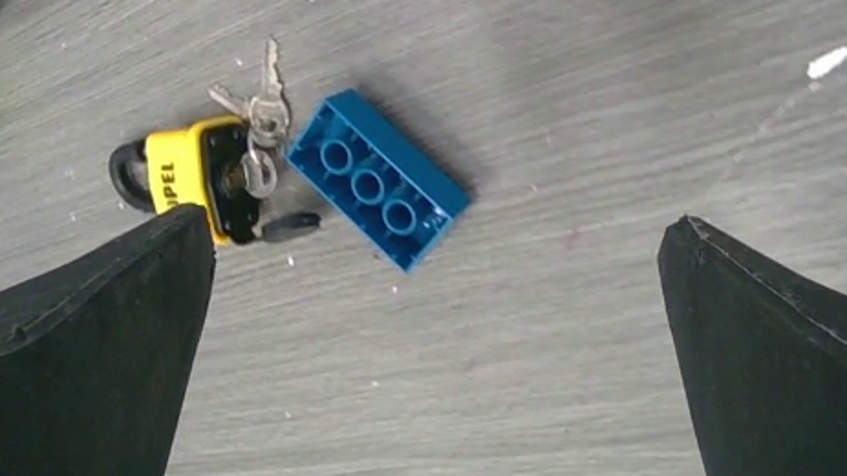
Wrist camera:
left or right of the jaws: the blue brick left
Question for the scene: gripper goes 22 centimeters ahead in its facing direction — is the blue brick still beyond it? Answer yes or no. no
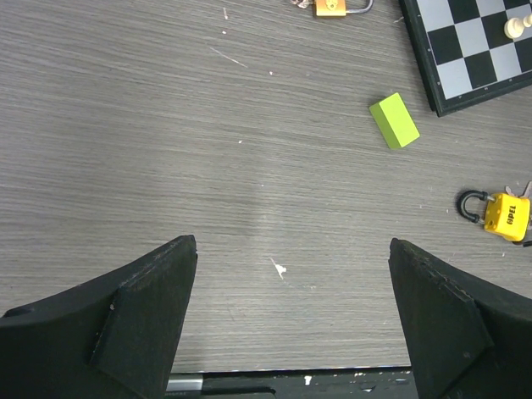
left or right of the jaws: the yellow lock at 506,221 right
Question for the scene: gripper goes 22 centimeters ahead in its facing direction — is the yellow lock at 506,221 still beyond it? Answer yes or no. no
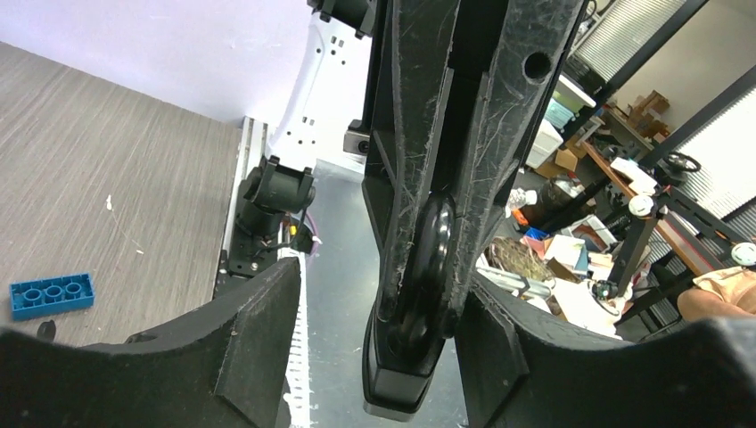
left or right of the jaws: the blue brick left
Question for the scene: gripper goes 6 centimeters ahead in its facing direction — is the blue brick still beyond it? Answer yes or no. yes
